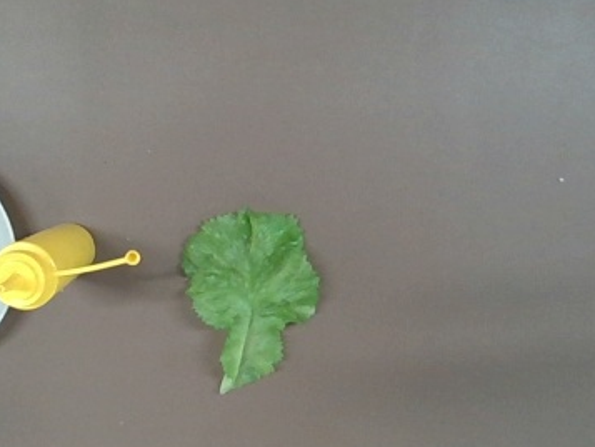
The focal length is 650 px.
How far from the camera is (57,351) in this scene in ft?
1.868

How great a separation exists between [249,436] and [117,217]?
9.43 inches

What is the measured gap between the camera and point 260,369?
58.2 cm

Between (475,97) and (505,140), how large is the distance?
1.84 inches

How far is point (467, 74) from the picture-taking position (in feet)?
1.917

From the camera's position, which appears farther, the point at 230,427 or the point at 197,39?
the point at 230,427

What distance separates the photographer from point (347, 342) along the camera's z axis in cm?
60.0

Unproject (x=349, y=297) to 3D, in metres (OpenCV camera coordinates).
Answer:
(0.046, 0.068, 0.595)

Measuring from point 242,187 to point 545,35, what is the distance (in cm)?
28.8

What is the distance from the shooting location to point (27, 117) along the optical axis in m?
0.544

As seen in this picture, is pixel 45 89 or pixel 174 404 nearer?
pixel 45 89

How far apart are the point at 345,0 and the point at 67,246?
309 mm

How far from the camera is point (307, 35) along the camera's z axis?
0.565 m

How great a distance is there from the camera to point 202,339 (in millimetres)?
584

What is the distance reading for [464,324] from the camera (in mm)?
610

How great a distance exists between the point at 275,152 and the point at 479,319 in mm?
241

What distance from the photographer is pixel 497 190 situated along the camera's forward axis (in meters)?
0.599

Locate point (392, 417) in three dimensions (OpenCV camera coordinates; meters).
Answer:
(0.089, 0.184, 0.613)

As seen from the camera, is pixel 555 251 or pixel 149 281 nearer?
pixel 149 281

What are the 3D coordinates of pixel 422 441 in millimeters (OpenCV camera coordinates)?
(118, 207, 619)

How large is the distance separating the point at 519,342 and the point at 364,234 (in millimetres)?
178
